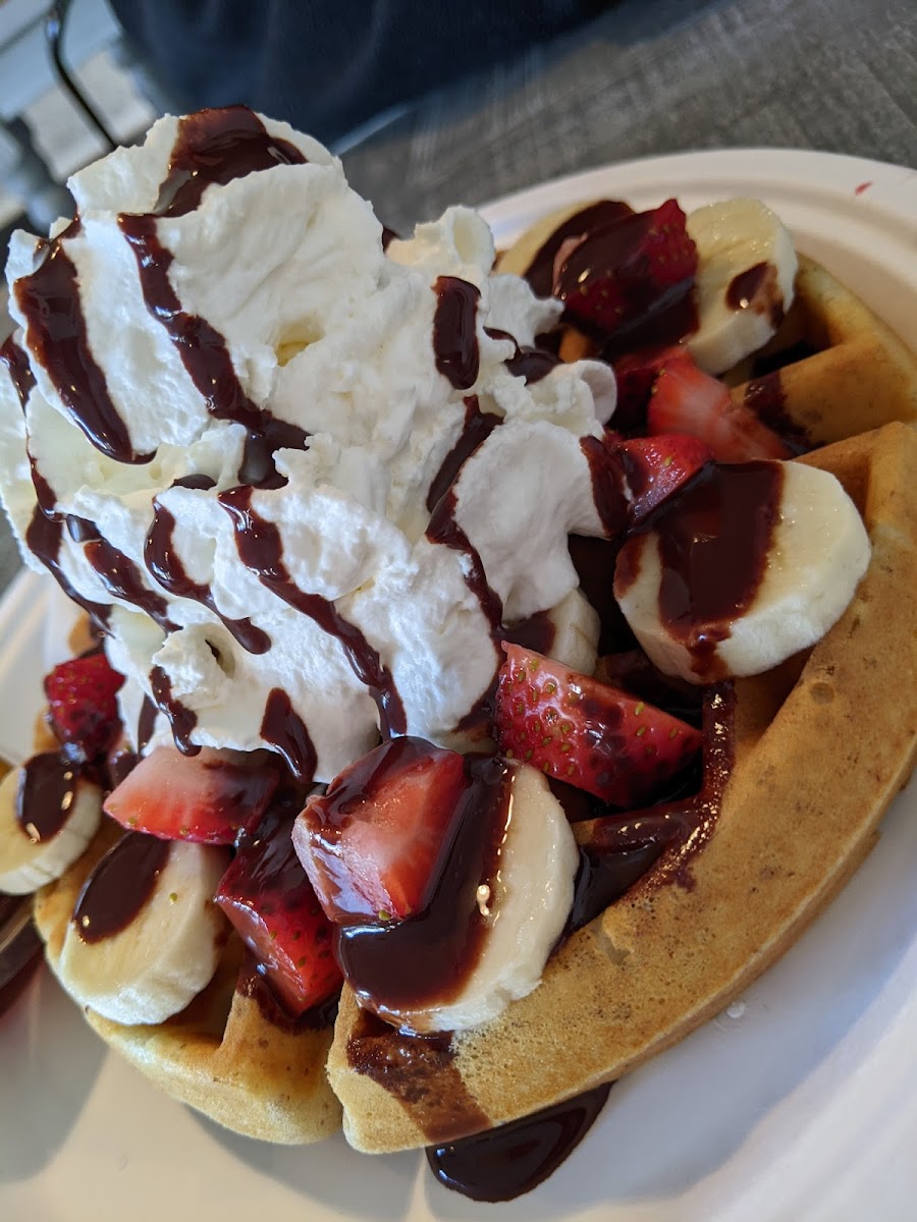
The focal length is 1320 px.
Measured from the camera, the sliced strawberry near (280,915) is 7.1 inches away.
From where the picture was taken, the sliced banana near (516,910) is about 6.2 inches away.
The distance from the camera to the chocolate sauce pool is 6.8 inches.
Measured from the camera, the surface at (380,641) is 6.9 inches away.
